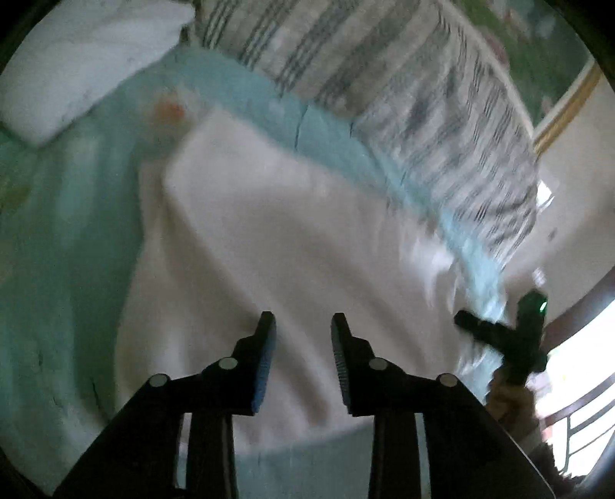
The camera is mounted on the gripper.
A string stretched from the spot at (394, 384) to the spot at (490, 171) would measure 66.5 centimetres.
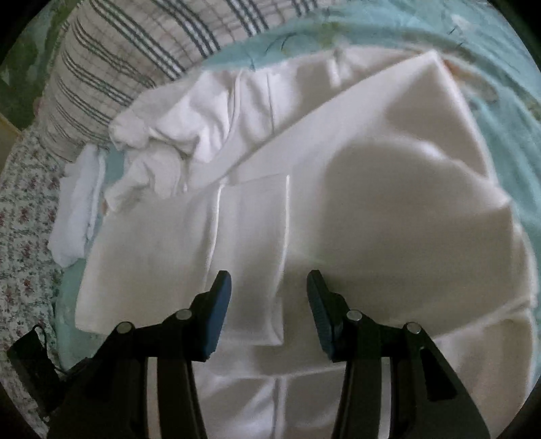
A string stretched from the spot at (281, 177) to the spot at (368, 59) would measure 12.9 centimetres.
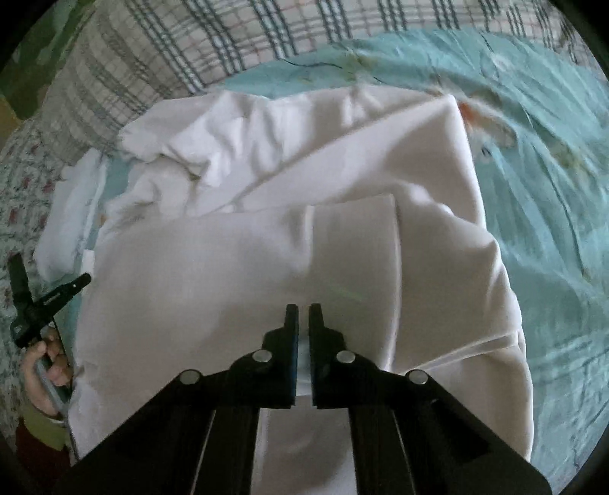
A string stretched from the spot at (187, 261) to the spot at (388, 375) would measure 19.3 centimetres.
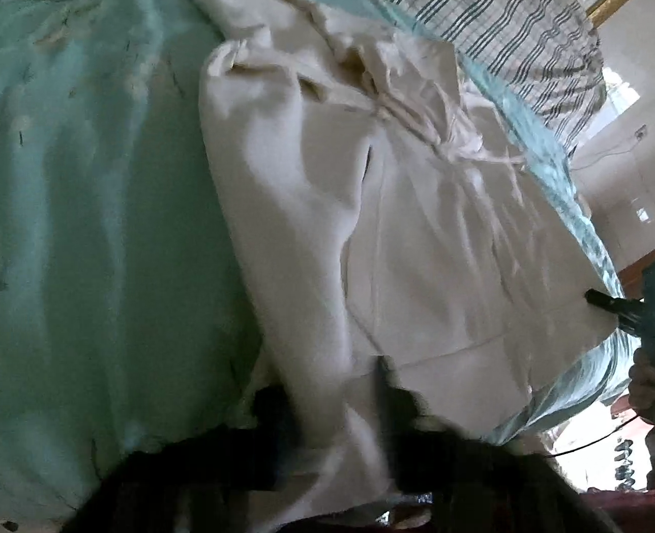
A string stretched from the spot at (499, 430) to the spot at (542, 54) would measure 91.8 centimetres.
